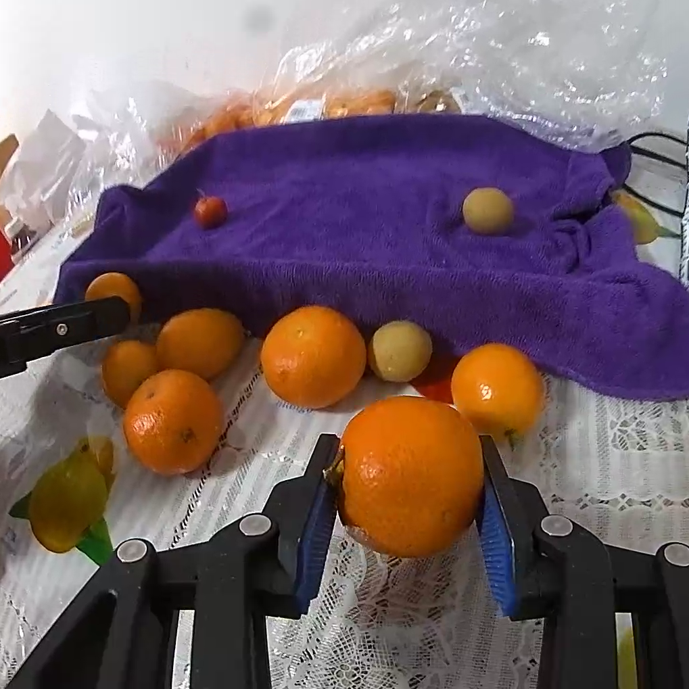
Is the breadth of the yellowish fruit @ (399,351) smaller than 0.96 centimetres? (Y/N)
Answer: N
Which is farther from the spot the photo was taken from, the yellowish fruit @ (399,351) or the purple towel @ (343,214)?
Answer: The purple towel
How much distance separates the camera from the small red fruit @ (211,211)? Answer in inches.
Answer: 10.1 inches
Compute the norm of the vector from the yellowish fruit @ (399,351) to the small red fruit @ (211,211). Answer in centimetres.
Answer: 19.3 centimetres
